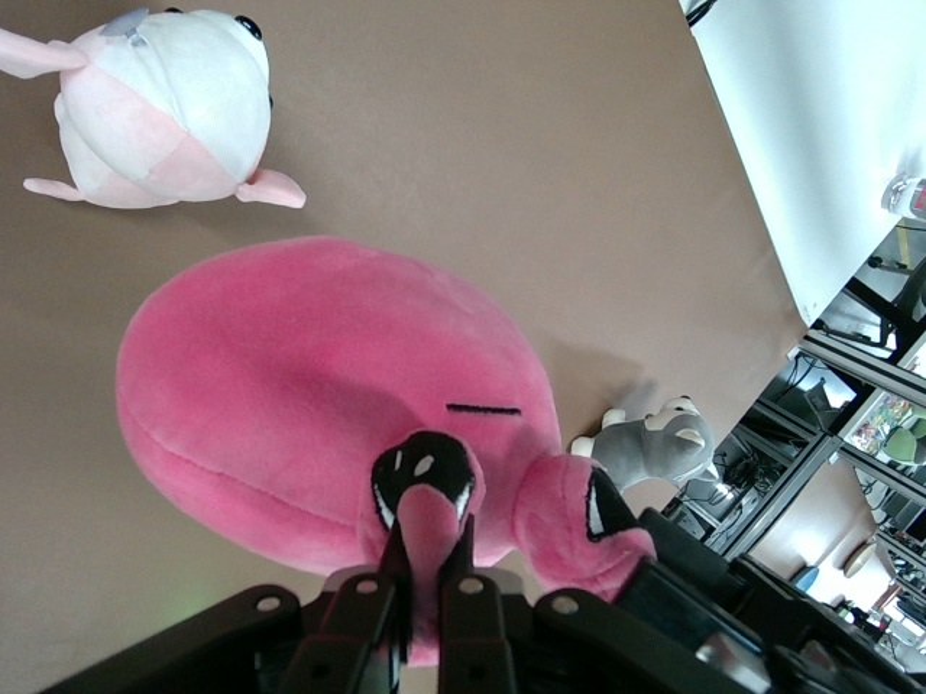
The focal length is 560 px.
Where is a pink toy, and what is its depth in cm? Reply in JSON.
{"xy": [320, 389], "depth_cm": 18.2}
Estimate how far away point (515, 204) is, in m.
0.627
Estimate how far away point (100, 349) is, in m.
0.470
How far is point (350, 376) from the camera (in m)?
0.184
